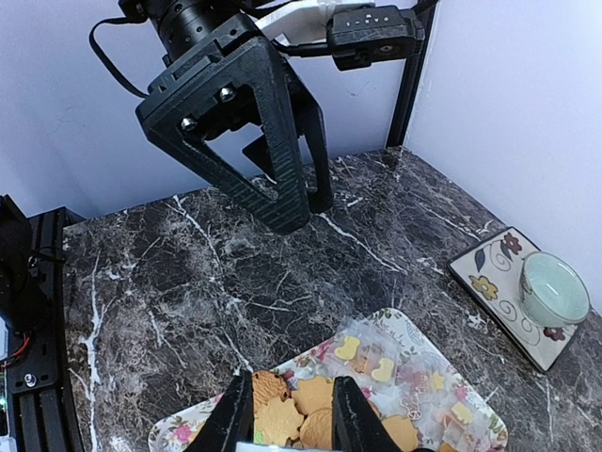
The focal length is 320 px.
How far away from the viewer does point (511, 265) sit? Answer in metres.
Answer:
I'd estimate 0.424 m.
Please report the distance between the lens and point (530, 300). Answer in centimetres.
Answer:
Estimated at 31.3 cm.
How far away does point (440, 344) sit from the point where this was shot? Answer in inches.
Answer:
13.1 in or so.
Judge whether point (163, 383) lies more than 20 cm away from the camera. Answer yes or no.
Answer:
Yes.
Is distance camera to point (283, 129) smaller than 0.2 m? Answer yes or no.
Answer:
Yes.
